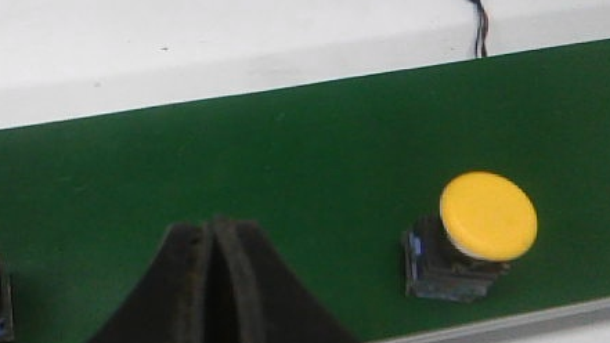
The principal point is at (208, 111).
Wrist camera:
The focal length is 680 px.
<question>Locate the yellow button in 3D relative to the camera. Output x, y, z in cm, where the axes are x forward, y left, z up.</question>
<answer>27.4, -11.3, -4.3</answer>
